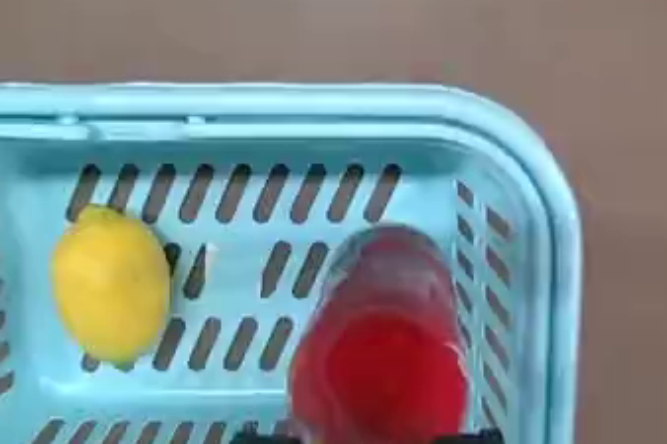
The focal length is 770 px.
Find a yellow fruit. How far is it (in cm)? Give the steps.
Pixel: (111, 281)
Edge pixels: (91, 357), (129, 216)
Size in pixels = sqrt((129 - 91)^2 + (357 - 216)^2) = 146 px
Real size ≈ 7.9 cm
Distance from the camera = focal length * real size / size in pixels = 770 * 7.9 / 146 = 41.7 cm
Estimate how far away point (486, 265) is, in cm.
36.1
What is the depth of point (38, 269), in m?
0.45
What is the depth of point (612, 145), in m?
0.45
